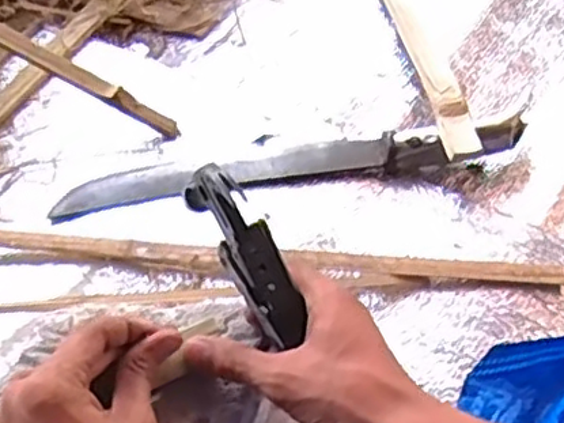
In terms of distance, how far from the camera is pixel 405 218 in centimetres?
63.0

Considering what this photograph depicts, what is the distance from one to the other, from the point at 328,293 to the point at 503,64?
0.374m

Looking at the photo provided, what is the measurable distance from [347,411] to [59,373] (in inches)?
5.64

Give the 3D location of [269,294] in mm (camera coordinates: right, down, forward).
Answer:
(-7, 46, 448)

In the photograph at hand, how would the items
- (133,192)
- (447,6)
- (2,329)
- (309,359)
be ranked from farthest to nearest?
1. (447,6)
2. (133,192)
3. (2,329)
4. (309,359)

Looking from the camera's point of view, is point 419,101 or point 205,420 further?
point 419,101

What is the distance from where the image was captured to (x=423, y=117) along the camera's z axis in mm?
687

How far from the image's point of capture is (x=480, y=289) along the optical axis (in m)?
0.579

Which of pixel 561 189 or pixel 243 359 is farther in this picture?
pixel 561 189

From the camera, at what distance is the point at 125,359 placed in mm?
432

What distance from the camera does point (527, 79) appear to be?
721 mm

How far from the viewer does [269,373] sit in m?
0.422

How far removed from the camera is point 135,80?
2.436ft

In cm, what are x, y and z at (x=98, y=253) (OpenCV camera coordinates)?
(-14.0, 3.2, 61.3)

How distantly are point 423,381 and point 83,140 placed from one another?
1.181 feet

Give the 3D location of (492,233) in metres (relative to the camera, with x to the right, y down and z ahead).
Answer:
(0.160, 0.017, 0.609)

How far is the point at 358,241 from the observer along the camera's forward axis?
2.036ft

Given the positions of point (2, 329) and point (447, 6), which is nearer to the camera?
point (2, 329)

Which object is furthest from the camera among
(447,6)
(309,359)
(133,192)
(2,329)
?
(447,6)

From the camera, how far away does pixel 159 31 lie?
2.603ft

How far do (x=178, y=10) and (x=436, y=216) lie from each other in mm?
347

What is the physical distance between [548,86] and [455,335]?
27.4 cm

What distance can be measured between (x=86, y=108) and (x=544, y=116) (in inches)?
15.87
